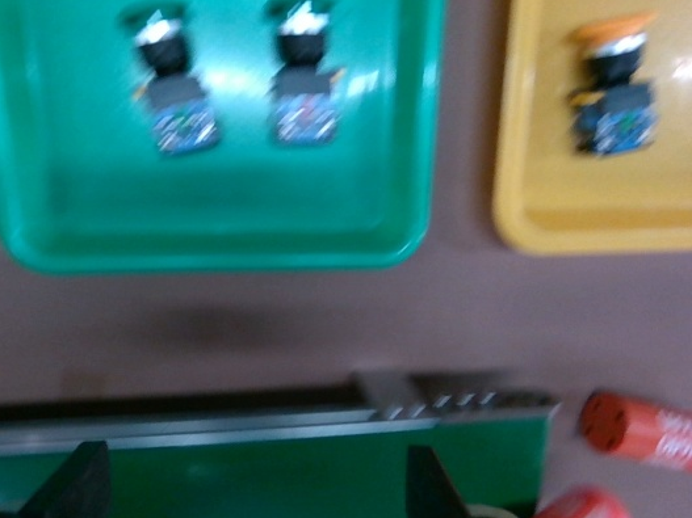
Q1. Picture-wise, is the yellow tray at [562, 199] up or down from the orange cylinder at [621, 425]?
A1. up

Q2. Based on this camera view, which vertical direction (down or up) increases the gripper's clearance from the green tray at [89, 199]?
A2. down

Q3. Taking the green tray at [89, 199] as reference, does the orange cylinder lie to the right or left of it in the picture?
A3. right

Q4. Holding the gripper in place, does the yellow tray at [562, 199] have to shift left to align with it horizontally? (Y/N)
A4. Y

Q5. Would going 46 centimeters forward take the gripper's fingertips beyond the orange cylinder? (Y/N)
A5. Y

